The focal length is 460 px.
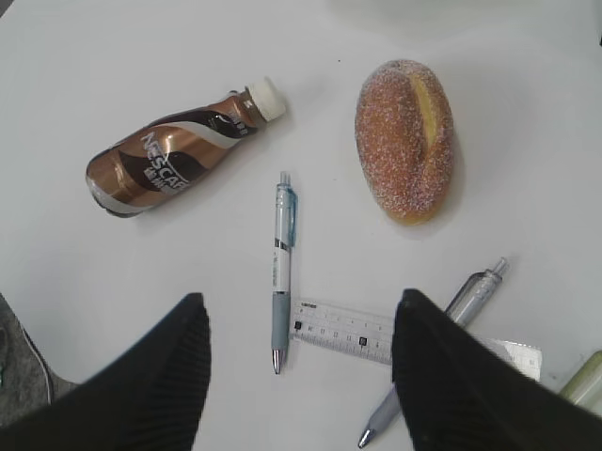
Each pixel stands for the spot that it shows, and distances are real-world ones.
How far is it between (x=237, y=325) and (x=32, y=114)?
1.137 ft

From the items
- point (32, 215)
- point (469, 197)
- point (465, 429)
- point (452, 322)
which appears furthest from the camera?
point (32, 215)

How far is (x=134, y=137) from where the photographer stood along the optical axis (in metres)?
0.367

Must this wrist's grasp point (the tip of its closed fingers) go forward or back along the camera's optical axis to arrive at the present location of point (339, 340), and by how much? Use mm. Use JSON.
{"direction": "forward", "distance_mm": 197}

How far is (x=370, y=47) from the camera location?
0.376m

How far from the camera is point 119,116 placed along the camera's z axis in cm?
45.6

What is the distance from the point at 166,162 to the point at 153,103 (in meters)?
0.116

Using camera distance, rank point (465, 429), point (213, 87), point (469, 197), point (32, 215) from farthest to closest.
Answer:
point (32, 215), point (213, 87), point (469, 197), point (465, 429)

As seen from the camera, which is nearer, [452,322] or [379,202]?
[452,322]

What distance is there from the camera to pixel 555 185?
0.982 feet

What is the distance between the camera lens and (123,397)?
73 millimetres

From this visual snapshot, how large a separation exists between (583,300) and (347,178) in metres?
0.171

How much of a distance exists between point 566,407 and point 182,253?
0.347 metres

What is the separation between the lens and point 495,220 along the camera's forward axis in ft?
1.005

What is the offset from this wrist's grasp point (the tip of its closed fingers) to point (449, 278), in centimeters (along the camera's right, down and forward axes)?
(9.8, 2.1, 18.4)

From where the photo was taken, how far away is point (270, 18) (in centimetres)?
42.1

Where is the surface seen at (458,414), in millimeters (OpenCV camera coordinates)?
(26, 35, 78)

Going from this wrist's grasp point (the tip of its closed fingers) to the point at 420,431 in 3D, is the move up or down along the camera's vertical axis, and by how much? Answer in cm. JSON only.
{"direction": "down", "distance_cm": 2.3}

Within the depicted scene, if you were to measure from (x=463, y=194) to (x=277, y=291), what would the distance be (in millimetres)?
148

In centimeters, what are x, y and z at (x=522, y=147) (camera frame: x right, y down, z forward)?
(14.8, -4.0, 31.3)

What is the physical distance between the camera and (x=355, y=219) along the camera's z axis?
0.341 m

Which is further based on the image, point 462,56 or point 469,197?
point 462,56

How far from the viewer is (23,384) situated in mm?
1361

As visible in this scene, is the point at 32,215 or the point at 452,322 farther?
the point at 32,215

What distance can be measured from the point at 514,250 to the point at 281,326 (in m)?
0.164

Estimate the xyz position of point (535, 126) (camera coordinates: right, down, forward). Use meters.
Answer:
(0.157, -0.055, 0.314)

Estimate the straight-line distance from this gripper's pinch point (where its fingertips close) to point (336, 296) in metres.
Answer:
0.214
